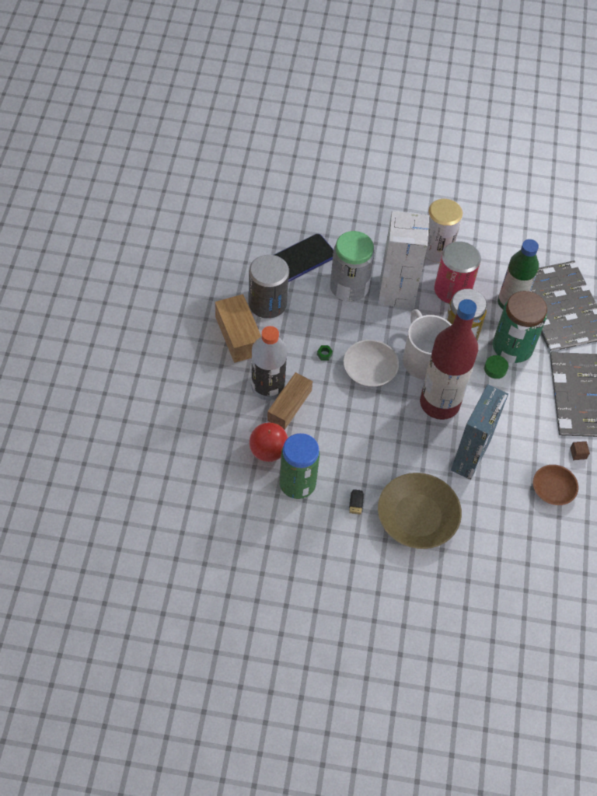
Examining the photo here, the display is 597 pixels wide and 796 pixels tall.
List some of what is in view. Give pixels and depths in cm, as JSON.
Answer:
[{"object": "bottle", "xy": [450, 365], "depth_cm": 200.2}]

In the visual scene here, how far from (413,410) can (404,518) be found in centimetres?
22.4

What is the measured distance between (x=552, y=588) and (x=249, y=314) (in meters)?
0.733

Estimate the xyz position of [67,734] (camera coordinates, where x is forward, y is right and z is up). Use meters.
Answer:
(1.830, -0.359, -0.521)

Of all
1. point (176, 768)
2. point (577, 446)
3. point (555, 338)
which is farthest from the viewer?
point (555, 338)

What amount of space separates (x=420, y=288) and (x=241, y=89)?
0.636 m

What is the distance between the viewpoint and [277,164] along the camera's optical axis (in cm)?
245.6

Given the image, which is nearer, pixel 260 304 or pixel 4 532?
pixel 4 532

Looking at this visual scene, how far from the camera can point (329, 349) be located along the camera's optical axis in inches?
86.86

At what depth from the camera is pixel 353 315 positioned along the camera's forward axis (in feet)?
7.431

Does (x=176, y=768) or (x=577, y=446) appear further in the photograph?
(x=577, y=446)

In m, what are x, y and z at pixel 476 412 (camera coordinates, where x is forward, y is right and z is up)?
(1.970, 0.298, -0.024)

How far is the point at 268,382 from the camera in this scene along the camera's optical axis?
6.912 feet

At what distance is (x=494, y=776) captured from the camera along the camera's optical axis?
5.992 feet

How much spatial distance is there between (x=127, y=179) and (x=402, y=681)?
1.164 metres

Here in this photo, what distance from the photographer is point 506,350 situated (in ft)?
7.199

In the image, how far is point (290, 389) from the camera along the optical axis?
2.134m

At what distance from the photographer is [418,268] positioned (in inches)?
85.54
